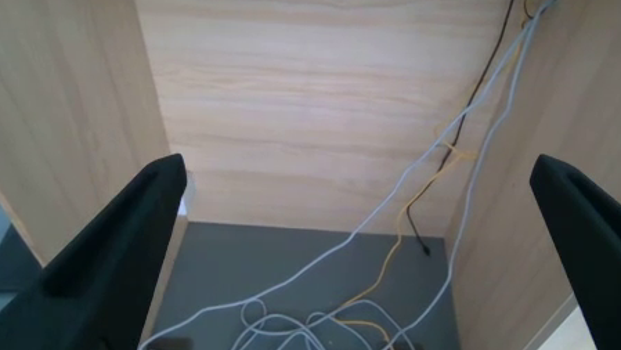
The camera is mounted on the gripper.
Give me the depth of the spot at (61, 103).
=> ~72.3 centimetres.
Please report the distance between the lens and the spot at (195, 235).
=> ~135.8 centimetres.
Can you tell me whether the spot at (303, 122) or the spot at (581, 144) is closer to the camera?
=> The spot at (581, 144).
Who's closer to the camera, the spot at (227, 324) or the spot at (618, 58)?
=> The spot at (618, 58).
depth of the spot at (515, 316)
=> ~88.5 centimetres.
